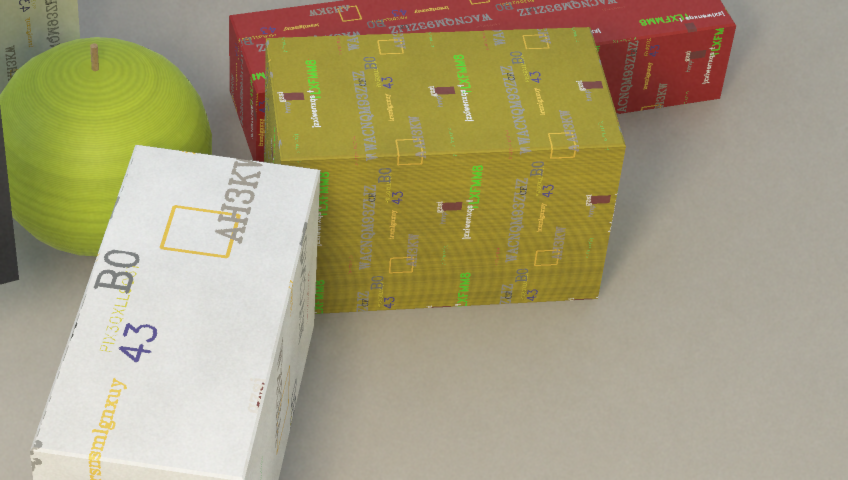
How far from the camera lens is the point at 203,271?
623 mm

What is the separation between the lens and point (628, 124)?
80.0 centimetres

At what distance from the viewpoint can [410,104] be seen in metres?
0.685

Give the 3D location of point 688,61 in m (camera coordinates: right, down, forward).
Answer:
(0.103, -0.070, 0.793)

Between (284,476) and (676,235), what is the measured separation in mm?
185

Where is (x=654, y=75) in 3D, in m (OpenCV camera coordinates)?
(0.090, -0.064, 0.793)

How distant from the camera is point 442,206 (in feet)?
2.253

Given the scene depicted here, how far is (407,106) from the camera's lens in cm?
68.4

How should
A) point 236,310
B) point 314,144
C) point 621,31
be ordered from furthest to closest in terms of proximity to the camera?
point 621,31 → point 314,144 → point 236,310

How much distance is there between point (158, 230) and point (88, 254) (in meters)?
0.083

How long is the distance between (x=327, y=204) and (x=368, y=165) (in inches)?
0.85

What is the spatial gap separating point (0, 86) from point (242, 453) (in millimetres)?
224

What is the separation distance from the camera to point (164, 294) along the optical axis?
0.615 metres

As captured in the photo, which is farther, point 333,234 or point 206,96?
point 206,96

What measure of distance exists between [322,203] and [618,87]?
16.5 cm

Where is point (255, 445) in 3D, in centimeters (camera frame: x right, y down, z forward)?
(-4.8, 5.9, 58.4)

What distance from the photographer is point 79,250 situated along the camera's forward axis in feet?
2.312

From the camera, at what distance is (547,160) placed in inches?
26.69

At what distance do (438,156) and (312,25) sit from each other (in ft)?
0.401

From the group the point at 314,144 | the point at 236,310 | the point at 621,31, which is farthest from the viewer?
the point at 621,31

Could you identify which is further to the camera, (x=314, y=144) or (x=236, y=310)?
(x=314, y=144)

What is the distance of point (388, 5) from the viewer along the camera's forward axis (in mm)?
780

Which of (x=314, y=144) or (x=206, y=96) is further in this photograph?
(x=206, y=96)
